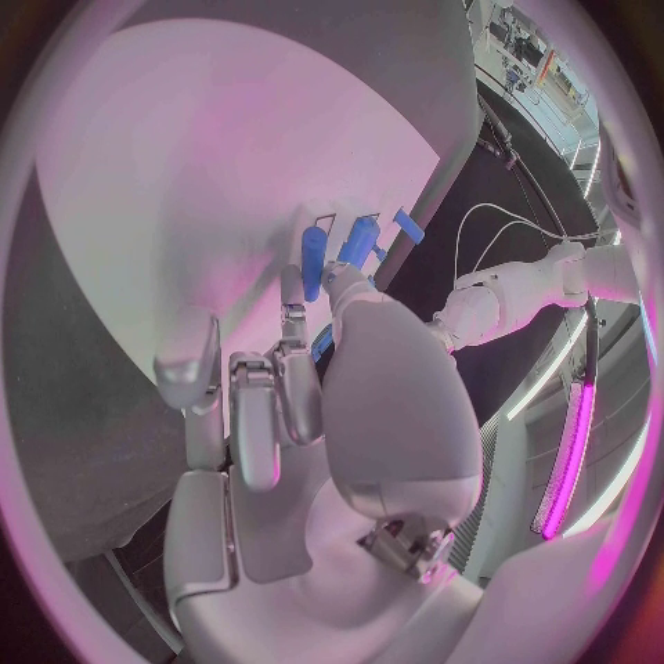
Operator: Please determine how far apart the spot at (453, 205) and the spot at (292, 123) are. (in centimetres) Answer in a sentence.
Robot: A straight line from the spot at (453, 205) to the spot at (292, 123) would be 71.8 cm long.
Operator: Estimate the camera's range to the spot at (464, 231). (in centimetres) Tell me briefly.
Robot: The spot at (464, 231) sits 52.1 cm from the camera.
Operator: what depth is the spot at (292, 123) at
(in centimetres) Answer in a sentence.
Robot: From where the picture was taken, the spot at (292, 123) is about 6.2 cm away.
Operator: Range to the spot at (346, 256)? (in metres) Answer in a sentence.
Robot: The spot at (346, 256) appears at a camera distance of 0.145 m.
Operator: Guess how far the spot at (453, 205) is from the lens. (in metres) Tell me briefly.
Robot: The spot at (453, 205) sits 0.517 m from the camera.
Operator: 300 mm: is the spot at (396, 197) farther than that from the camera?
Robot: No
